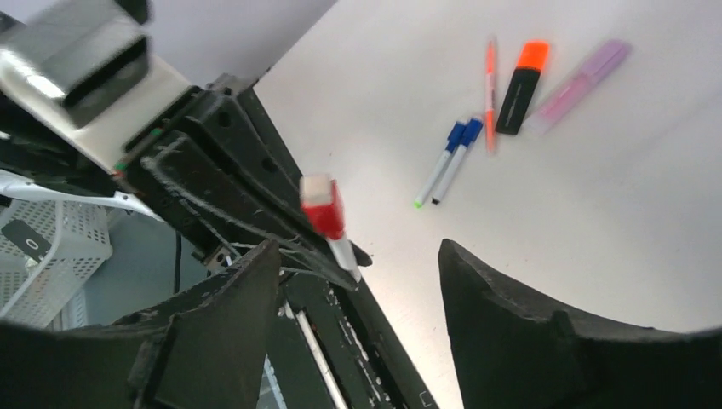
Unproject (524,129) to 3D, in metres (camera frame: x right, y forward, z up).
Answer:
(0.168, 0.384, 0.079)

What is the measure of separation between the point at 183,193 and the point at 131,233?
621mm

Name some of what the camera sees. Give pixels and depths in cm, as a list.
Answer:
- red-capped pen (324, 211): 14.4 cm
- thin orange pen (491, 89): 41.1 cm
- lilac highlighter (579, 77): 36.1 cm
- black orange-capped highlighter (521, 85): 38.6 cm

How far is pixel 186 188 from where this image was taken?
0.558 ft

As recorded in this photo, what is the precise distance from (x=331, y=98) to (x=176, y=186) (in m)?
0.395

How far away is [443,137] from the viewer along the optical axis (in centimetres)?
42.8

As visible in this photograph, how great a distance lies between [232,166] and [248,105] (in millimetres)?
483

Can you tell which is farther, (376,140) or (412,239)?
(376,140)

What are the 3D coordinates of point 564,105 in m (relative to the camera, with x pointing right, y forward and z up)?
(0.199, 0.362, 0.099)

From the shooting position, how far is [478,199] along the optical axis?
386 mm

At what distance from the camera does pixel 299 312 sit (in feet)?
0.259

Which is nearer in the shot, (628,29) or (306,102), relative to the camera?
(628,29)

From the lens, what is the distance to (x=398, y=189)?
1.431 ft

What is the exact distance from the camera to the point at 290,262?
0.226 metres

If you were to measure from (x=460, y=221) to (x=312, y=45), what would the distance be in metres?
0.386

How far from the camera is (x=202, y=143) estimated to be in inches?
7.13

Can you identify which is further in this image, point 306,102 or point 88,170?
point 306,102

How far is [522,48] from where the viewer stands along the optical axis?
1.351 ft
